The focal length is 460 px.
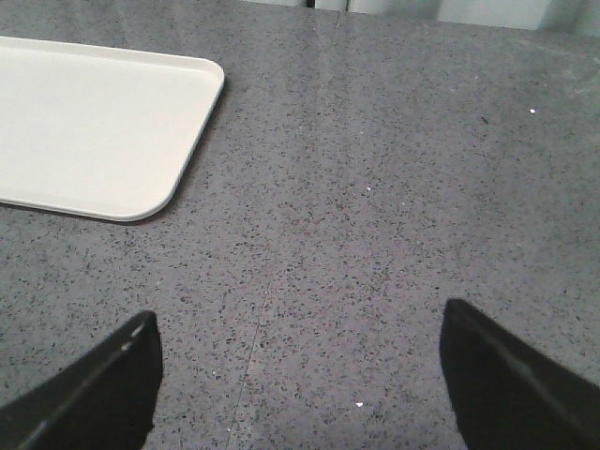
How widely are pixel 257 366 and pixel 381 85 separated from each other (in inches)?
12.73

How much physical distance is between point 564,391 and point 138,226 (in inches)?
13.39

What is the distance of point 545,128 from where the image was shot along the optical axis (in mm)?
442

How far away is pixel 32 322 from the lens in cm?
31.3

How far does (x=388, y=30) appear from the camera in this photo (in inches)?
22.07

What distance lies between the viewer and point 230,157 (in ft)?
1.368

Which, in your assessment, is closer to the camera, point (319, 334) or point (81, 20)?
point (319, 334)

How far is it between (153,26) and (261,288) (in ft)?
1.308

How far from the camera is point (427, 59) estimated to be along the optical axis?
0.519 metres

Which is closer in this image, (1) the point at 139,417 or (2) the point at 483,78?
(1) the point at 139,417

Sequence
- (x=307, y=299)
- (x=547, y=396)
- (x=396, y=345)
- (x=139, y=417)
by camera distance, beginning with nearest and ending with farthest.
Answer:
1. (x=547, y=396)
2. (x=139, y=417)
3. (x=396, y=345)
4. (x=307, y=299)

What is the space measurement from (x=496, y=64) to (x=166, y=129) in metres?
0.363

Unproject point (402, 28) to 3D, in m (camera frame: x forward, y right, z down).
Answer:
(0.564, 0.121, -0.227)

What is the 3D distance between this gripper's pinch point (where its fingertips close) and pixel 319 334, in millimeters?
195

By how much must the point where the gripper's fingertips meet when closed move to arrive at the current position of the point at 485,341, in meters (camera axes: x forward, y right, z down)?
(-0.026, 0.035, -0.007)

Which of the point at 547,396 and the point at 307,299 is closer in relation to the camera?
the point at 547,396

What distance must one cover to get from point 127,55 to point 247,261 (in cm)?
30.8

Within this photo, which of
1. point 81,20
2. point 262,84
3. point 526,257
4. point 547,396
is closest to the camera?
point 547,396

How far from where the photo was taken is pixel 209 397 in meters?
0.280

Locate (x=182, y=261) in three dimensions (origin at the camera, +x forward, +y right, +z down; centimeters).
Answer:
(34.5, -9.1, 3.5)

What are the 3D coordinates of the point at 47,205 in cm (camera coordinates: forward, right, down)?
(36.8, -20.4, -0.7)

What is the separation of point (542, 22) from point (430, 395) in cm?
49.3

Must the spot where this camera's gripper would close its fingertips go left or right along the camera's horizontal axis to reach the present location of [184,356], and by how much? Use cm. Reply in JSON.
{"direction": "left", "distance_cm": 7.7}

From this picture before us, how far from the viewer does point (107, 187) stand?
39.0 cm

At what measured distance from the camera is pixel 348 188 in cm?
39.2

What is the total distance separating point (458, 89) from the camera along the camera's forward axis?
483 mm

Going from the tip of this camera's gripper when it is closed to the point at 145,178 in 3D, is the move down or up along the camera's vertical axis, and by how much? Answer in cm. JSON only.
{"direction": "up", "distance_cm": 6.3}
